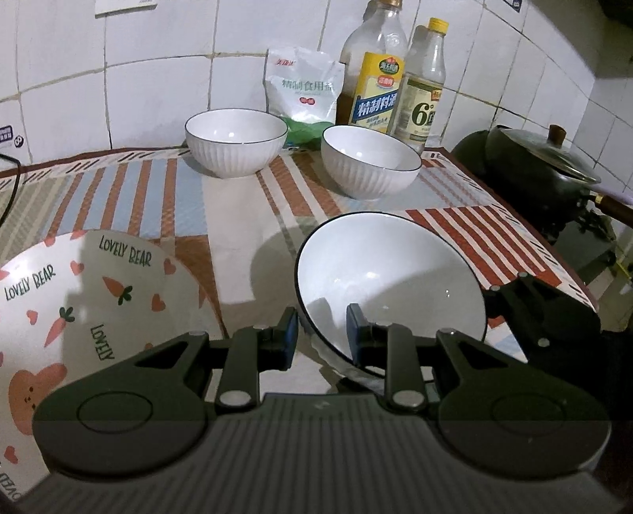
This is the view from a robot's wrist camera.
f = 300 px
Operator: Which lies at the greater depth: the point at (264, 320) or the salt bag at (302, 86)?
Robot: salt bag at (302, 86)
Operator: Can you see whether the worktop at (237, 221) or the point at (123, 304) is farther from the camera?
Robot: worktop at (237, 221)
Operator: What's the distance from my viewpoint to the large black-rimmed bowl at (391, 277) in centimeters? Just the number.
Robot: 20.9
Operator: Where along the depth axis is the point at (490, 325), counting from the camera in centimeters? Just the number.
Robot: 22.1
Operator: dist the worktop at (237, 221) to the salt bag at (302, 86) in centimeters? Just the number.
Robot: 22.7
